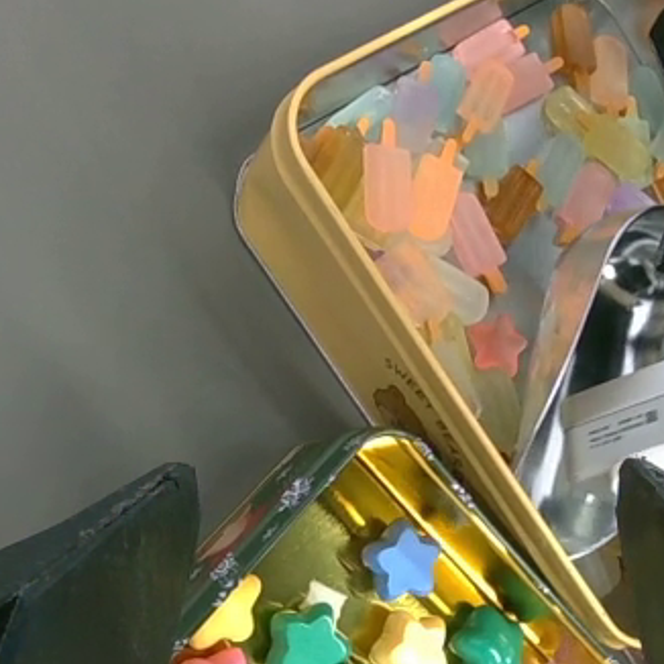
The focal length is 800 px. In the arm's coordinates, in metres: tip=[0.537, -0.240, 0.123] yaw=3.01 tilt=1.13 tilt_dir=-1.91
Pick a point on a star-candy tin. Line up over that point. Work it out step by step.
Star-candy tin: at (286, 483)
Where the gripper would land: (331, 498)
Error right in the image: about -0.006 m
Error up in the image: about 0.004 m
Image right, in the arm's axes = (cos(yaw), sin(yaw)) = (cos(3.01), sin(3.01)) = (-0.991, 0.131)
Image up, in the arm's axes = (-sin(yaw), cos(yaw)) = (-0.131, -0.991)
Move = error right * image right + error up * image up = -0.006 * (-0.991, 0.131) + 0.004 * (-0.131, -0.991) = (0.005, -0.005) m
Goal = tip + move = (0.537, -0.240) + (0.005, -0.005) = (0.542, -0.245) m
Distance to move = sqrt(0.005^2 + (-0.005)^2) = 0.007 m
Lined up before the move (within 0.02 m)? 0.007 < 0.02, so yes
